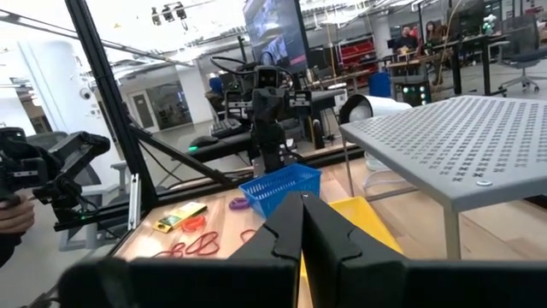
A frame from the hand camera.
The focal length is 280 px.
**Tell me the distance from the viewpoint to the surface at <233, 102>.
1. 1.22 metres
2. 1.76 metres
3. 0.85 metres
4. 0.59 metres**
4.

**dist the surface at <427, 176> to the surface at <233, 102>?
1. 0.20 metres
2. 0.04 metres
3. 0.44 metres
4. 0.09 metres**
3.

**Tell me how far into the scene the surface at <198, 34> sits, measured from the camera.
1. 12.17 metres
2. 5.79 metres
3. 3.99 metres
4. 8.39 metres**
3.

